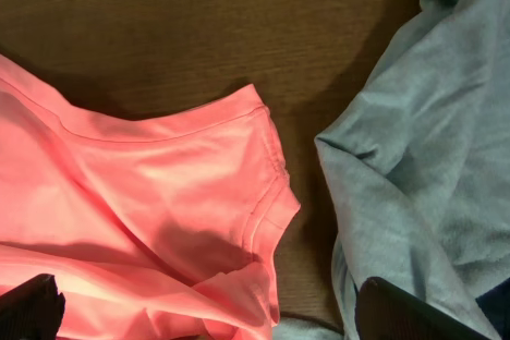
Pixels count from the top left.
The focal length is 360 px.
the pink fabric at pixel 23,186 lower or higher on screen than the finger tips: Higher.
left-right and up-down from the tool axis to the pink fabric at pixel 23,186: 5in to the left; 2in down.
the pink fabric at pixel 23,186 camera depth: 10in.
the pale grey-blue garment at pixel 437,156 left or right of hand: Right.
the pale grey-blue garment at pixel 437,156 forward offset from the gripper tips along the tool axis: 4in.
